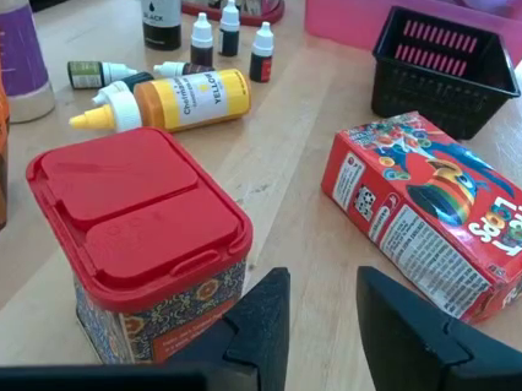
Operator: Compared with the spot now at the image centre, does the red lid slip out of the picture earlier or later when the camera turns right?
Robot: earlier
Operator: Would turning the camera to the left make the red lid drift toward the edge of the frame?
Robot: no
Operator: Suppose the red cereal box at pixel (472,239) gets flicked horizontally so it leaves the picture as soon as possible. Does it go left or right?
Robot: right
